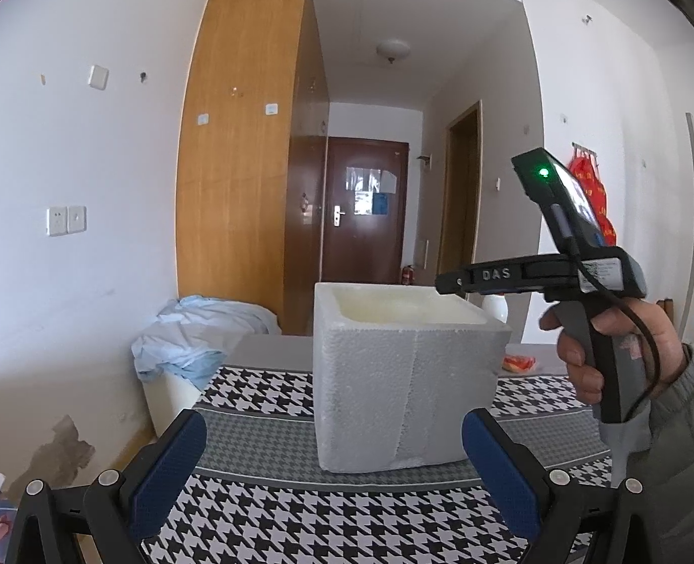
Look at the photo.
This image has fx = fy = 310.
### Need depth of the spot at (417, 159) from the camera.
365.0 cm

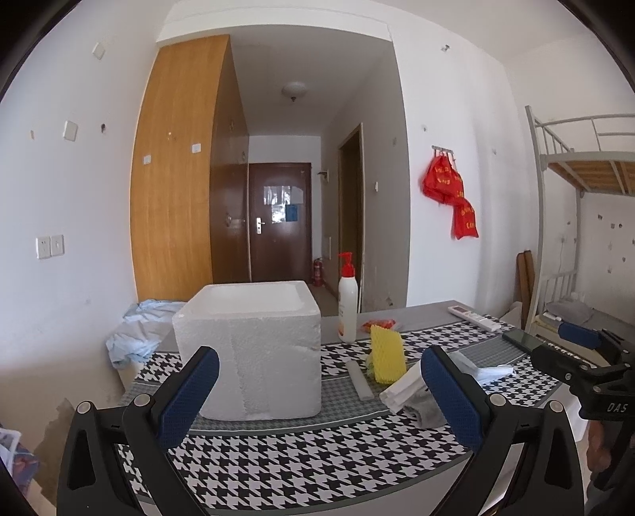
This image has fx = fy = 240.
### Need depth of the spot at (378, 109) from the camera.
170.6 cm

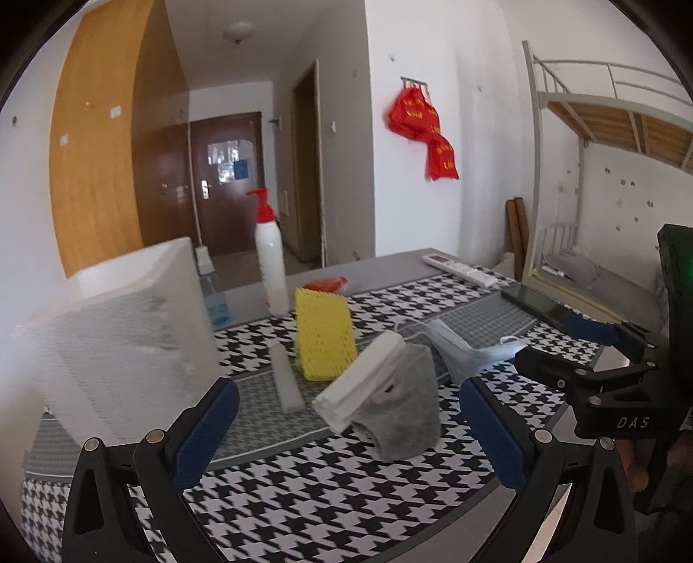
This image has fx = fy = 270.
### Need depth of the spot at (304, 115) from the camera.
226.4 cm

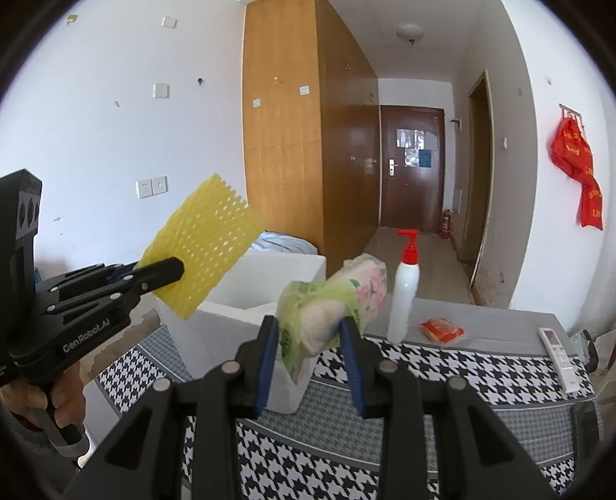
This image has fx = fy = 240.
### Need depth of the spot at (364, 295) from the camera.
13.3 cm

